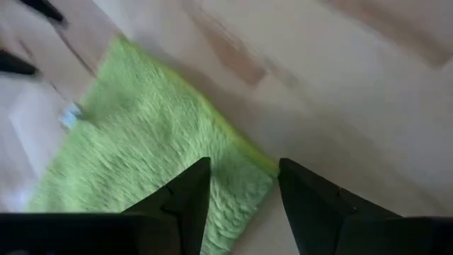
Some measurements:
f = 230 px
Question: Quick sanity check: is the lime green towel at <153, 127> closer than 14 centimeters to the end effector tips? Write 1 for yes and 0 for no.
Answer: 1

